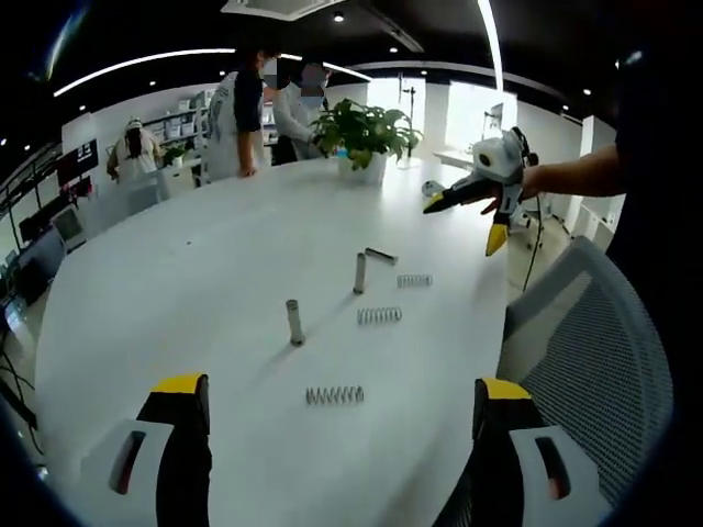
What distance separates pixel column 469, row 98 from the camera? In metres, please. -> 3.150
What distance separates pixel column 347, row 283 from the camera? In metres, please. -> 0.331
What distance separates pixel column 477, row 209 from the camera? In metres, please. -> 0.669
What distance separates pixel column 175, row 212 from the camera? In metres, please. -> 0.615
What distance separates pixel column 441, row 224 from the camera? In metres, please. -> 0.529
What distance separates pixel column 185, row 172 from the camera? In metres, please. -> 1.841
